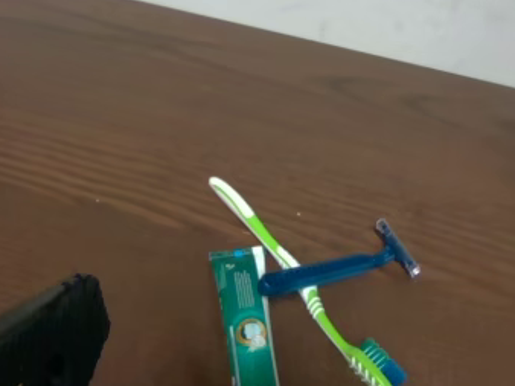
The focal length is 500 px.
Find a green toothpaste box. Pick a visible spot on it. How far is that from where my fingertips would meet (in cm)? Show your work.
Where the fingertips would meet: at (323, 297), depth ≈ 9.5 cm
Green toothpaste box: at (238, 264), depth ≈ 29.3 cm
Ahead = object depth - fingertip depth = 29.3 - 9.5 = 19.8 cm
Right of the fingertips ≈ -5.3 cm
Down from the fingertips ≈ 5.1 cm
Distance = √(ahead² + right² + down²) = √(19.8² + (-5.3)² + 5.1²) = 21.1 cm
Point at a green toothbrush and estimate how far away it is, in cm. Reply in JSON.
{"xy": [363, 365], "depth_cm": 25.5}
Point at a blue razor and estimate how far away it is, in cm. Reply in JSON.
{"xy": [285, 281], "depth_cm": 28.5}
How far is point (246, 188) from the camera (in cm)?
36.9
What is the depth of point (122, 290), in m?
0.277
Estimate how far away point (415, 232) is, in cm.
36.3
